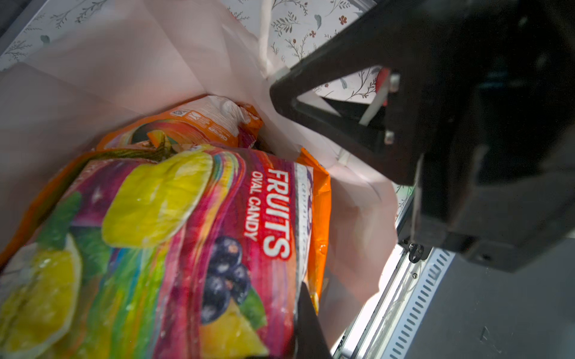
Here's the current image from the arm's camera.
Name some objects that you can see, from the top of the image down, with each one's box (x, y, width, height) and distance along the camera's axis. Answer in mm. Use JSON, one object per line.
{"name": "colorful fruit candy bag", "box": [97, 95, 166, 55], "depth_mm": 171}
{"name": "colorful fruit candy bag", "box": [0, 130, 314, 228], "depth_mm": 66}

